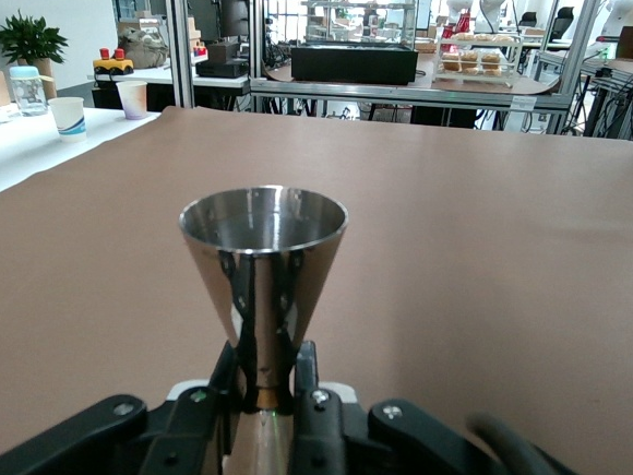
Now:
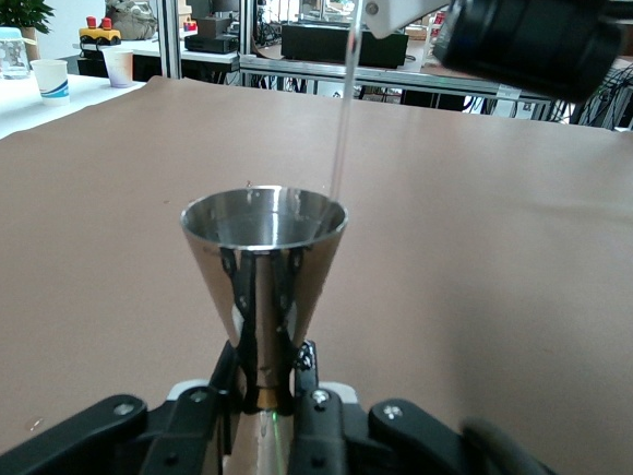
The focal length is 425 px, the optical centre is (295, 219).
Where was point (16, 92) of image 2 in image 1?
[35, 130]
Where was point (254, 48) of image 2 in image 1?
[264, 71]
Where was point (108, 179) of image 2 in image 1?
[128, 221]
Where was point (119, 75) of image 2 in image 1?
[133, 108]
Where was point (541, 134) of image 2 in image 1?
[562, 150]
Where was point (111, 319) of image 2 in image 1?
[138, 379]
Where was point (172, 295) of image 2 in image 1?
[198, 349]
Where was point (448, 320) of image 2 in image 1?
[484, 368]
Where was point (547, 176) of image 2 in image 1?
[572, 197]
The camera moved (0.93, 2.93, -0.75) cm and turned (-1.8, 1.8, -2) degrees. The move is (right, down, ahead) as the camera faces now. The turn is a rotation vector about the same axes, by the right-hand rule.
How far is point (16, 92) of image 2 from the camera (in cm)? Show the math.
Match in image 1: (35, 130)
Lens distortion: small
With the camera's turn undone = (35, 130) rotated by (1.8, -1.8, 2) degrees = (18, 104)
Parallax in y = 104 - 92 = 12 px
Pixels from centre = 104 - 219 = -115 px
Depth = (focal length * move down - pixels from centre * move ahead) / parallax = (425 * 2.93 - (-115) * (-0.75)) / 12 = (1245.25 - 86.25) / 12 = 1159 / 12 = 96.6 cm
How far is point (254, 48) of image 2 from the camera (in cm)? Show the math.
Match in image 1: (264, 71)
Lens distortion: small
With the camera's turn undone = (264, 71) rotated by (1.8, -1.8, 2) degrees = (256, 54)
Parallax in y = 54 - 48 = 6 px, too small to triangulate
Depth by eye ≈ 169.1 cm
